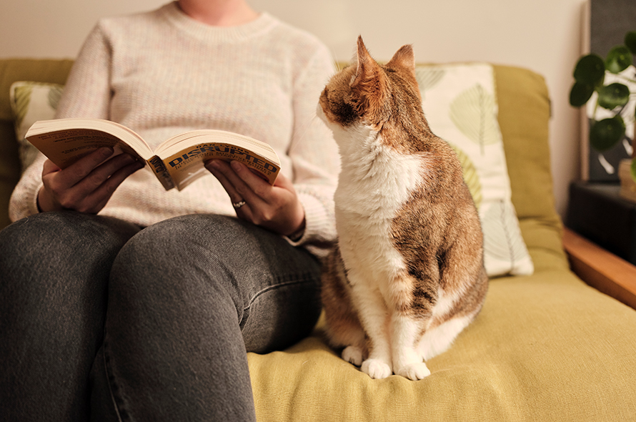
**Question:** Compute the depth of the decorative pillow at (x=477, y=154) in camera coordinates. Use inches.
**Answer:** 31.6

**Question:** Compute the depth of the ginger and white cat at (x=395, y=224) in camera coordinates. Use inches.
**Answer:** 18.7

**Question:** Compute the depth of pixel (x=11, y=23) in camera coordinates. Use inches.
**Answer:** 39.5

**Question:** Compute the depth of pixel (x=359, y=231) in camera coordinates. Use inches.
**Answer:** 19.4

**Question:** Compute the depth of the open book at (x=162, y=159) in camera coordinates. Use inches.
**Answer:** 17.7

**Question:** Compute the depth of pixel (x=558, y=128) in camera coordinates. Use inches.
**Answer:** 40.7

